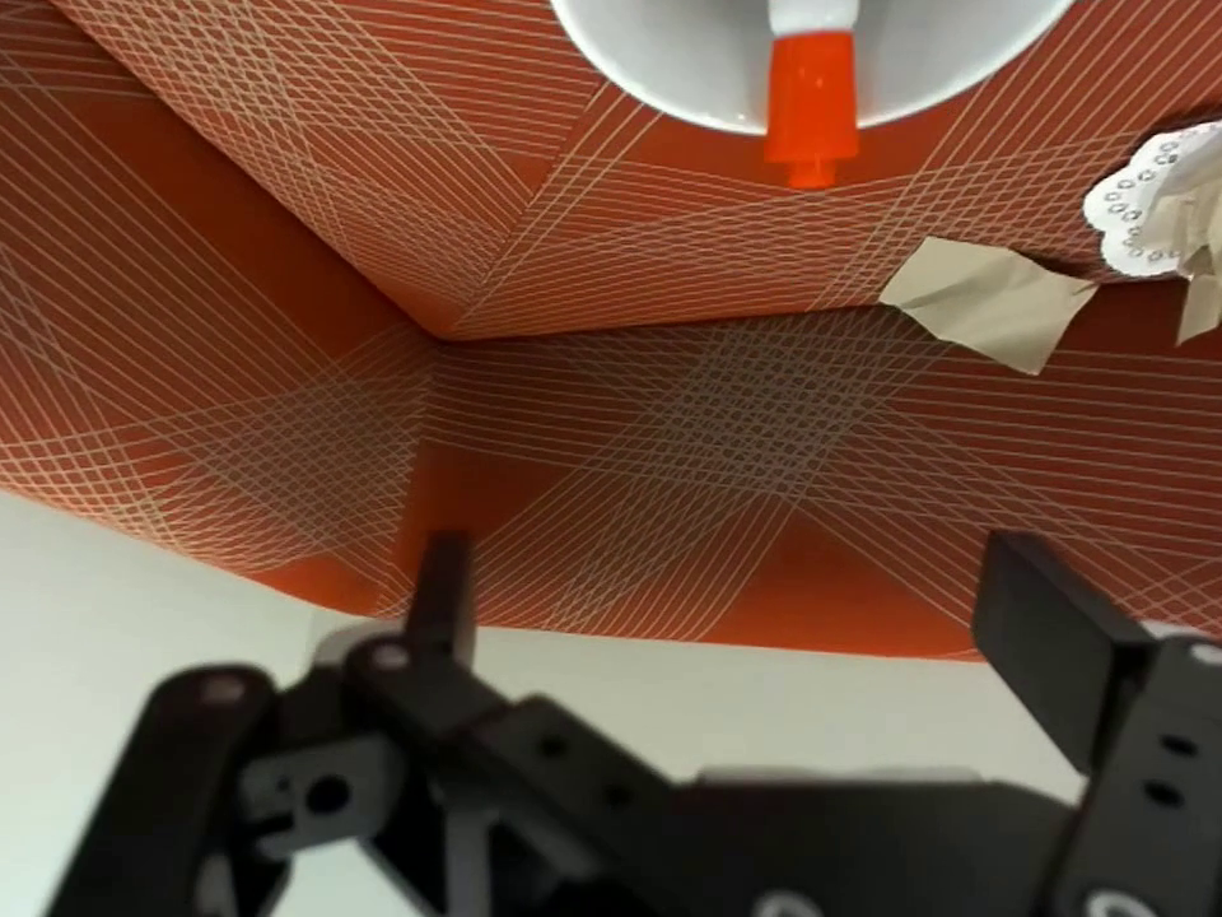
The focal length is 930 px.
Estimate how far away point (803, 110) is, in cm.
21.2
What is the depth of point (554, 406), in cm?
109.8
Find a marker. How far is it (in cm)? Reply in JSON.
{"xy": [811, 94], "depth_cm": 21.1}
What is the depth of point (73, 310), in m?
0.759
